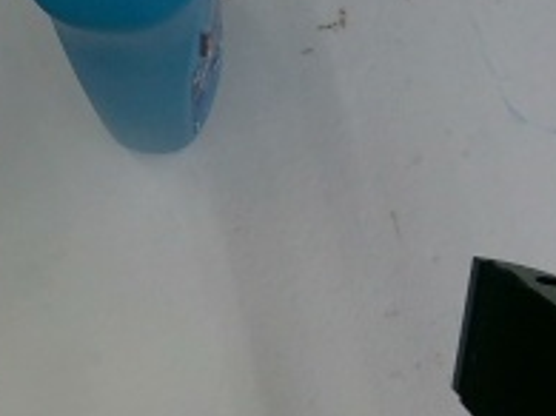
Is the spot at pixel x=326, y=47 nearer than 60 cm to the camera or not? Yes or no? yes
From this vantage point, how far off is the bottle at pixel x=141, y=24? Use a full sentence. The scene depth at the bottle at pixel x=141, y=24 is 13.3 cm.
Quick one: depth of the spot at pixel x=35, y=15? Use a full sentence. The distance from the camera to the spot at pixel x=35, y=15 comes out to 28.2 cm.
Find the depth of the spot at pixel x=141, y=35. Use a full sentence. The distance from the camera to the spot at pixel x=141, y=35 is 13.8 cm.
